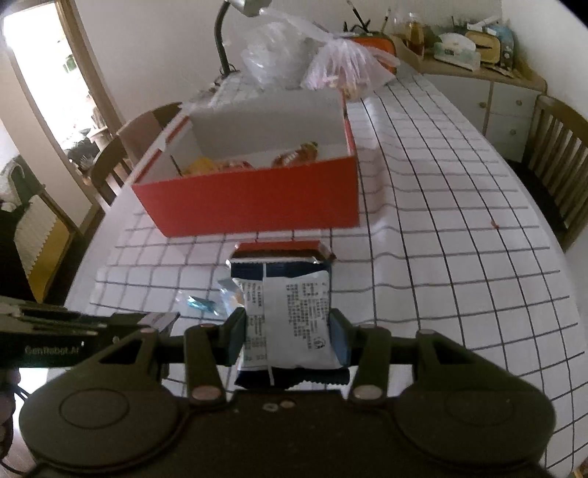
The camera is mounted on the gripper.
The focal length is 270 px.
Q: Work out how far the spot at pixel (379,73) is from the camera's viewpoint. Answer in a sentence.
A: The z-distance from the camera to the spot at pixel (379,73) is 506 mm.
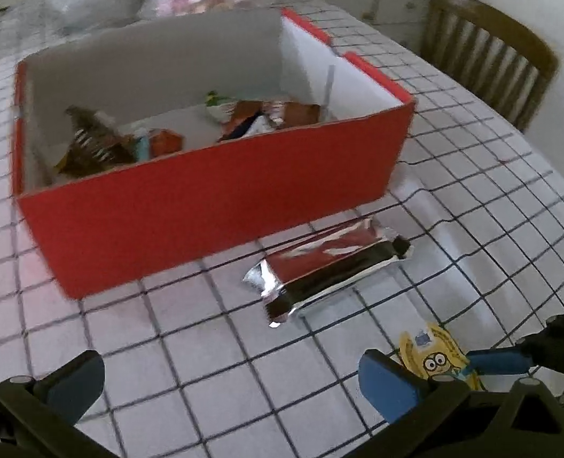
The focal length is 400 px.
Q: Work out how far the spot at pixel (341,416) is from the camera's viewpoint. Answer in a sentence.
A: The z-distance from the camera to the spot at pixel (341,416) is 227 mm.
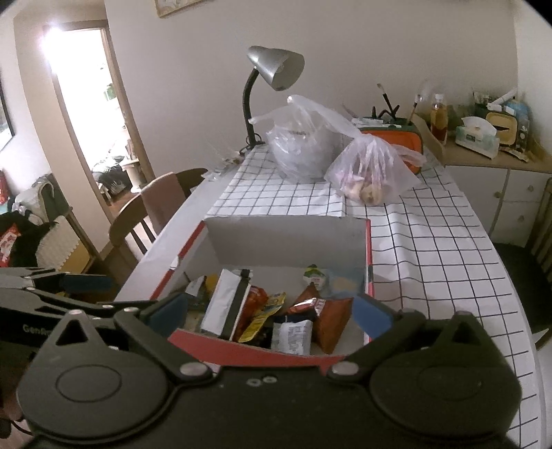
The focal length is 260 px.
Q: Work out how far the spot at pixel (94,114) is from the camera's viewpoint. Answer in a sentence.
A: The z-distance from the camera to the spot at pixel (94,114) is 2139 mm.
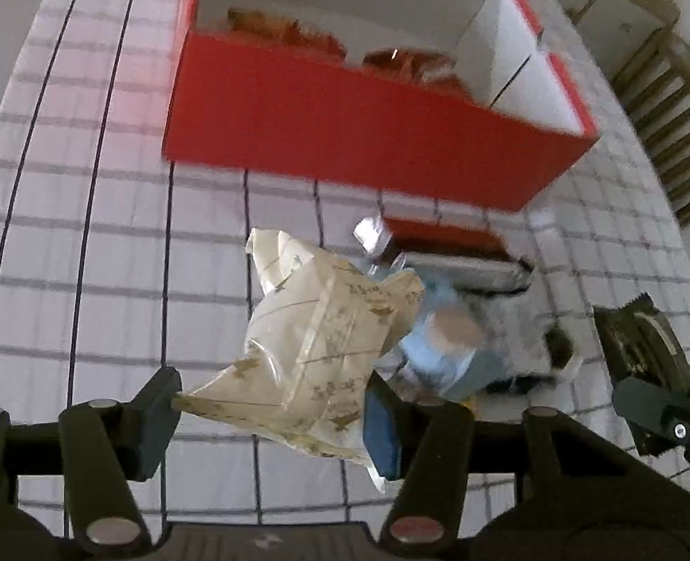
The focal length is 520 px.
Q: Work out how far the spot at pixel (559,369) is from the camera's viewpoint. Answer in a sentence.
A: The z-distance from the camera to the spot at pixel (559,369) is 356 mm.
